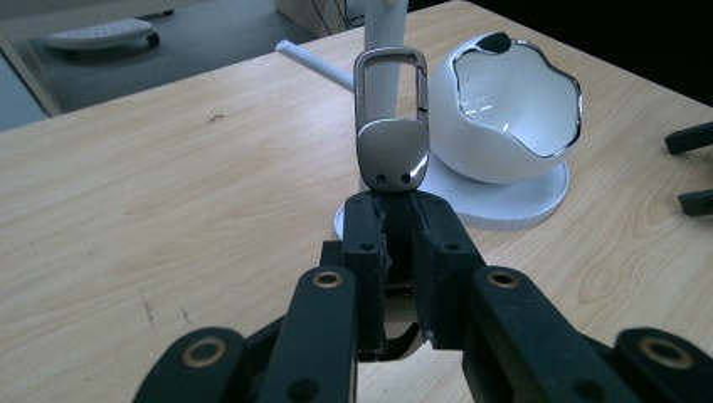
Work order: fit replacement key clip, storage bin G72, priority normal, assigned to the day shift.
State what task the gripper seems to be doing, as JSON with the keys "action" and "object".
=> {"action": "holding", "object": "silver metal clip"}
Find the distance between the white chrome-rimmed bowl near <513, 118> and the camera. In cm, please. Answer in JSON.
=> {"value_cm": 36.1}
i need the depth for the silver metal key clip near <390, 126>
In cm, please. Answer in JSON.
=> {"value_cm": 11.3}
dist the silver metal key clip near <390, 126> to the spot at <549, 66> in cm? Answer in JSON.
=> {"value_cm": 29.2}
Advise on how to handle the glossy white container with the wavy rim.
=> Gently, without scratching or knocking it
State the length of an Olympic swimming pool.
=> 50 metres
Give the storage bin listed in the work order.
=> G72
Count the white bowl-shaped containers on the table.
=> Just one
